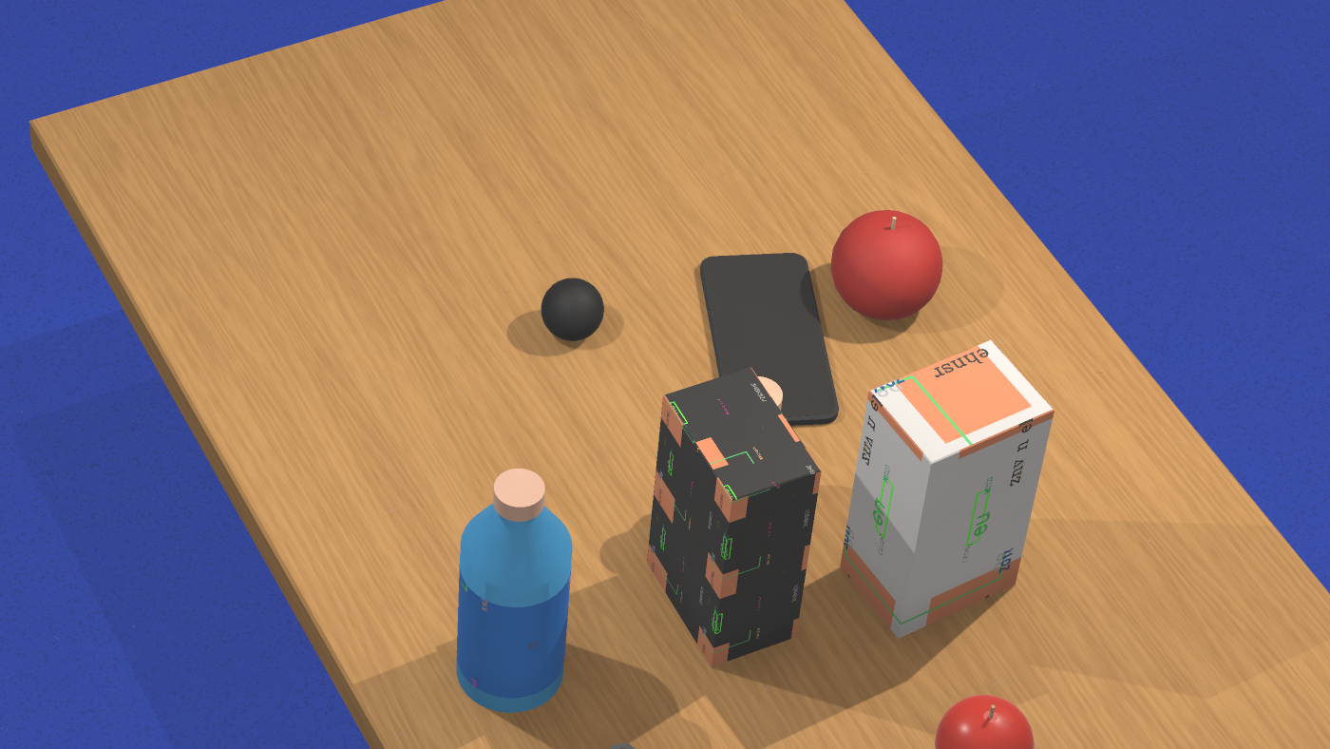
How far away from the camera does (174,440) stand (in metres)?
3.393

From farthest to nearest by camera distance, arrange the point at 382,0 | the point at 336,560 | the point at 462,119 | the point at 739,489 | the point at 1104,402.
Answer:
the point at 382,0
the point at 462,119
the point at 1104,402
the point at 336,560
the point at 739,489

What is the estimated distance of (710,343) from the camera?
2284mm

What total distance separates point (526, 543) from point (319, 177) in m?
0.496

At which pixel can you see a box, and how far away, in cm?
(731, 515), 198.8 cm

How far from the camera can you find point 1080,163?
3.760 metres

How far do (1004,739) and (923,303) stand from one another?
386mm

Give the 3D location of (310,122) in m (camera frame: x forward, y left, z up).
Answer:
(2.407, 0.255, 0.181)

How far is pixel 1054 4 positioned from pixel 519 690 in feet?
6.802

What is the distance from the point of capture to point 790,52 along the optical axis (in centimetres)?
249.2

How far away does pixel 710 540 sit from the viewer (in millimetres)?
2030

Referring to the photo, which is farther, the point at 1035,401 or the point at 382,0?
the point at 382,0

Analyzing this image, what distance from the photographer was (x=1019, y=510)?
2.094 meters

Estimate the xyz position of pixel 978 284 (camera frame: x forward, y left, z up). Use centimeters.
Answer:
(234.0, -21.9, 6.3)

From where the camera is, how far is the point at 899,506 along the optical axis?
205.3 centimetres

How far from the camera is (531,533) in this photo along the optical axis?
6.447 feet

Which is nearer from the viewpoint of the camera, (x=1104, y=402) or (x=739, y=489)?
(x=739, y=489)

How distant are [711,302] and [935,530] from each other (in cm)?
31.6
